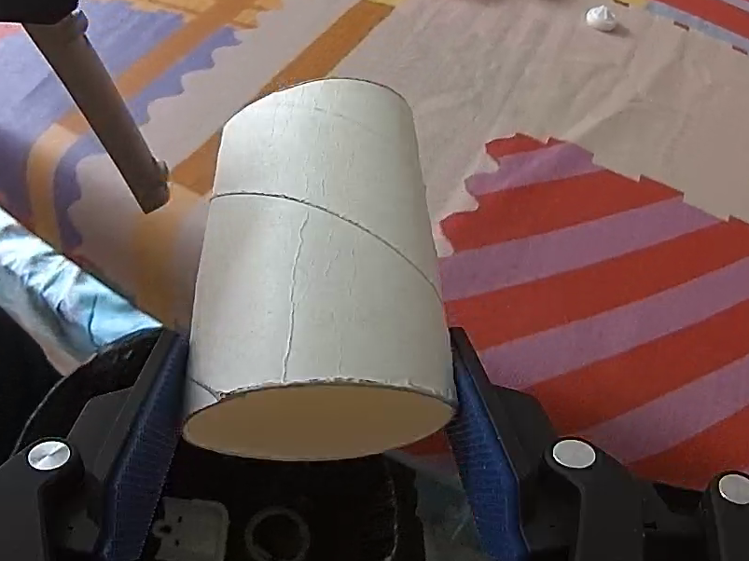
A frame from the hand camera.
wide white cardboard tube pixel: x=320, y=281
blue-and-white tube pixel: blue-and-white tube not visible
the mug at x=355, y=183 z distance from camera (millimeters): not in frame
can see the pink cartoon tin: no
